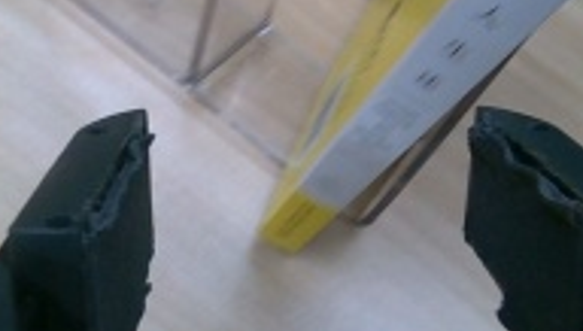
Q: What is the true 3D distance from the spot at (393, 308) to the spot at (171, 122), in m?
A: 0.098m
Q: So how far is the spot at (223, 77) from the spot at (16, 28), in m?
A: 0.079m
Q: How far off is the spot at (335, 259) from whoever took this picture, in m?
A: 0.224m
Q: How much distance separates the camera from the spot at (232, 244), in m?
A: 0.218m
